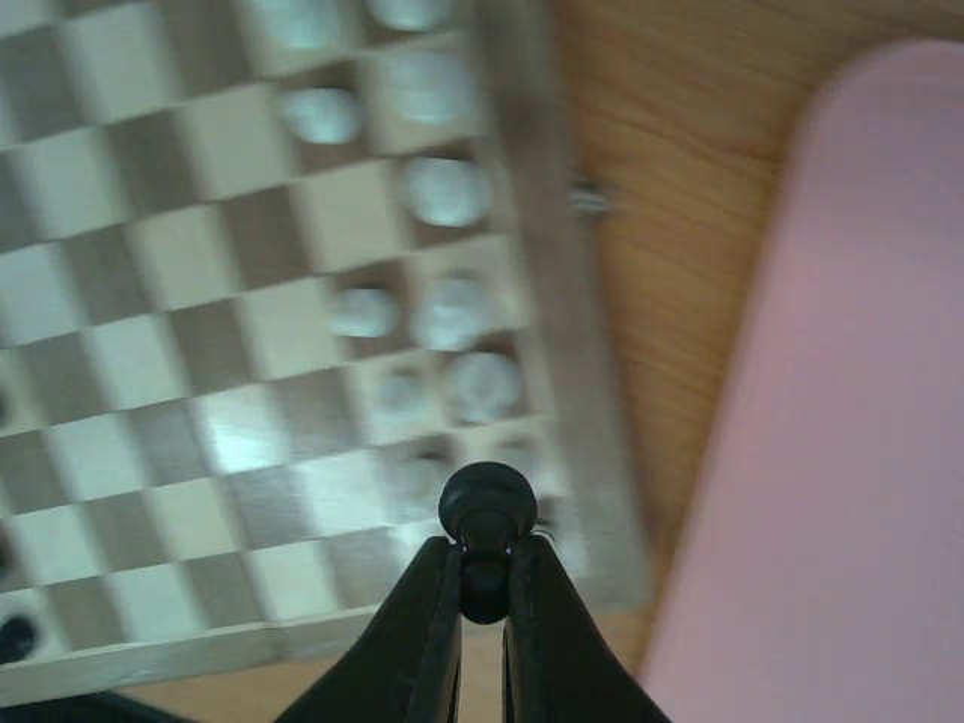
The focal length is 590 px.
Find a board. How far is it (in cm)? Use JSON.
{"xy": [208, 508], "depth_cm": 21.5}
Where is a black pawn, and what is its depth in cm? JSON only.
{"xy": [24, 631], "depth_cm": 23.1}
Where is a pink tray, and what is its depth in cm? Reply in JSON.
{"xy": [815, 609], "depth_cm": 23.2}
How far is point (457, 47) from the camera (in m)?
0.17
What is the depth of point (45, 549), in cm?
22.4
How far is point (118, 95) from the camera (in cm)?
18.3
